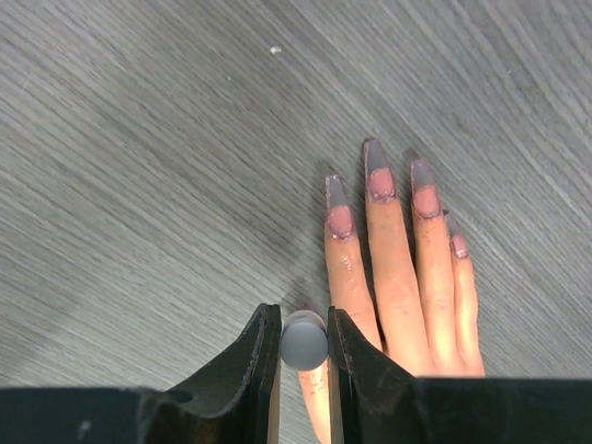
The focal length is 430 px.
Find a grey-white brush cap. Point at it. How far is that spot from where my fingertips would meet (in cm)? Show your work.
Where the fingertips would meet: pixel (303, 318), depth ≈ 14.9 cm
Grey-white brush cap: pixel (304, 339), depth ≈ 14.2 cm
Forward = object depth − fingertip depth = 14.2 − 14.9 = -0.7 cm
Right of the fingertips ≈ 0.0 cm
Down from the fingertips ≈ 0.6 cm
Straight-line distance = √(forward² + right² + down²) = √((-0.7)² + 0.0² + 0.6²) = 0.9 cm
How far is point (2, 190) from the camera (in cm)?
15.6
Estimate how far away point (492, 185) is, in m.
0.182
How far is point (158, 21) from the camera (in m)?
0.140
